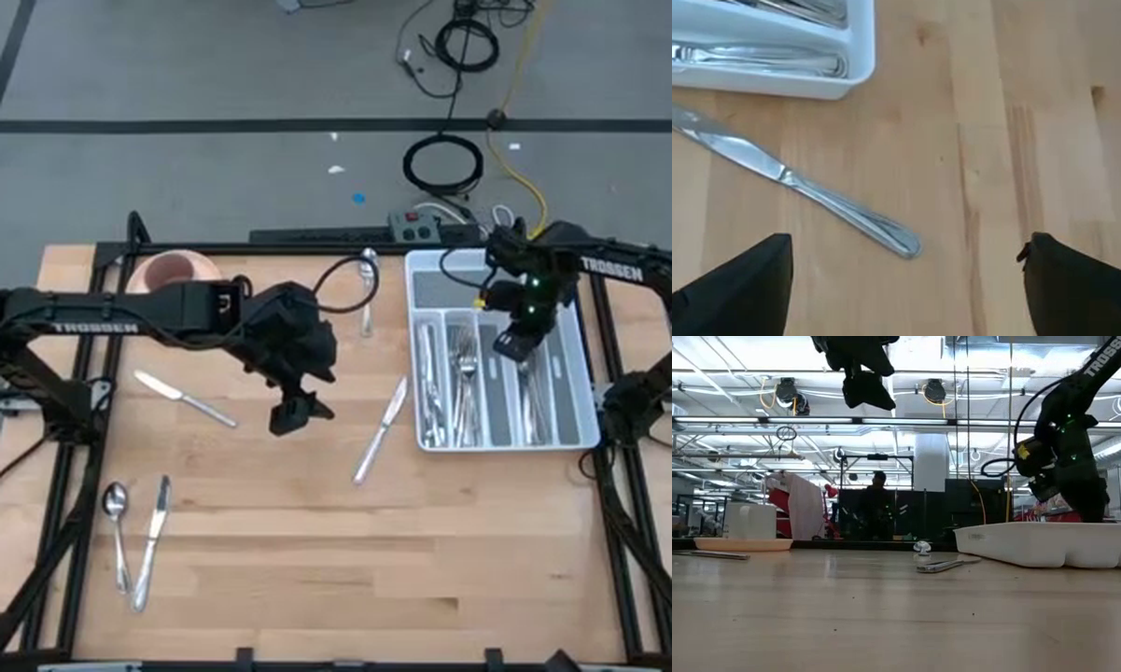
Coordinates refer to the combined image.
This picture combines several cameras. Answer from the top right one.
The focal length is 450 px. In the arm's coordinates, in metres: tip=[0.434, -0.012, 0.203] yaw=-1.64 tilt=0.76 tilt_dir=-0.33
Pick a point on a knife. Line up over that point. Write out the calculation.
Knife: pixel (778, 178)
Where the gripper would land: (816, 318)
Offset right in the image ≈ -0.032 m
Offset up in the image ≈ 0.093 m
Image right, in the arm's axes = (cos(yaw), sin(yaw)) = (cos(-1.64), sin(-1.64)) = (-0.069, -0.998)
Image up, in the arm's axes = (-sin(yaw), cos(yaw)) = (0.998, -0.069)
Move = offset right × image right + offset up × image up = -0.032 × (-0.069, -0.998) + 0.093 × (0.998, -0.069) = (0.095, 0.026) m
Target = tip + move = (0.434, -0.012) + (0.095, 0.026) = (0.529, 0.014) m
Length of the move = √(0.095² + 0.026²) = 0.098 m
Already lined up (within 0.02 m)? 0.098 ≥ 0.02, so no
